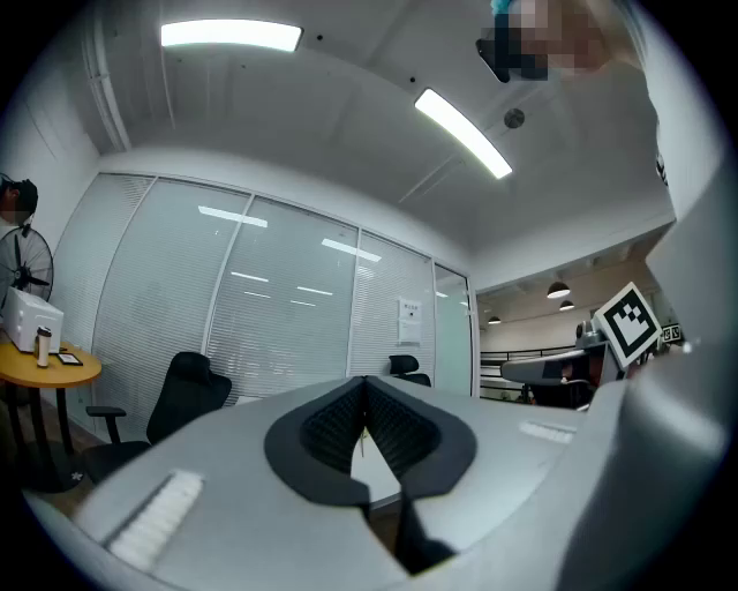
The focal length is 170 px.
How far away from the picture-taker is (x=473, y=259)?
2.916m

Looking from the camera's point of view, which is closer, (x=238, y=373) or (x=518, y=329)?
(x=238, y=373)

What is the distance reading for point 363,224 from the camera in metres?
1.861

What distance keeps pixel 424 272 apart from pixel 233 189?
89.75 inches

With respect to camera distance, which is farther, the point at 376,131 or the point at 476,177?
the point at 476,177

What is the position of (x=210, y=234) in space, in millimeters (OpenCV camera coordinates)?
(-1230, -461, 1075)

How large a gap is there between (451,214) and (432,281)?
1663 mm

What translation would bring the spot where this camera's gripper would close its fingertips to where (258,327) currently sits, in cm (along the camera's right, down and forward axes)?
(-78.1, 19.7, 102.9)

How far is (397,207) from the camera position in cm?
224.5

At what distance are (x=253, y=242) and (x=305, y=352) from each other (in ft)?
3.197

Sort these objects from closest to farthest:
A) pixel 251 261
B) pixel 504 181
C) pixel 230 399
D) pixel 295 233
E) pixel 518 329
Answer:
pixel 230 399, pixel 251 261, pixel 295 233, pixel 504 181, pixel 518 329

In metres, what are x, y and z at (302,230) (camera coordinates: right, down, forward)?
(-0.572, -0.572, 1.489)

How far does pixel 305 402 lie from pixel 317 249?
5.125 feet

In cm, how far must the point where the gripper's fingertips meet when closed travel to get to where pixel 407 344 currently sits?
176.7

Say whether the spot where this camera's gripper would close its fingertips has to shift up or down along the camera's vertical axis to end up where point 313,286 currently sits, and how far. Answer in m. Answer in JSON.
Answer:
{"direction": "up", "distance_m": 0.104}

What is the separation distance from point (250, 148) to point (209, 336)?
1.960m

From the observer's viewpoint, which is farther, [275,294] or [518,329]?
[518,329]

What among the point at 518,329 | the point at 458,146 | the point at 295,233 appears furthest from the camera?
the point at 518,329

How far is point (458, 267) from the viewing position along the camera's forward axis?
264.1cm

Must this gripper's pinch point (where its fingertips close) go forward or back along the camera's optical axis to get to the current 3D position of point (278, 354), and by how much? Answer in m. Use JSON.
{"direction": "forward", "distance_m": 1.048}

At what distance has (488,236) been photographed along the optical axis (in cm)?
272.0

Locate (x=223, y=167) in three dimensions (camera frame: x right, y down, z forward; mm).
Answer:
(-1397, -1230, 1199)

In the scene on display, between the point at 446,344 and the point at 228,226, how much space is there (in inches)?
104.69

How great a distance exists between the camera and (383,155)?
2.019m

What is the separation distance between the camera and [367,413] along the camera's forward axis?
0.327 feet

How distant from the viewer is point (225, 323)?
40.38 inches

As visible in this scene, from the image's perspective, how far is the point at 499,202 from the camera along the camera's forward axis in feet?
8.056
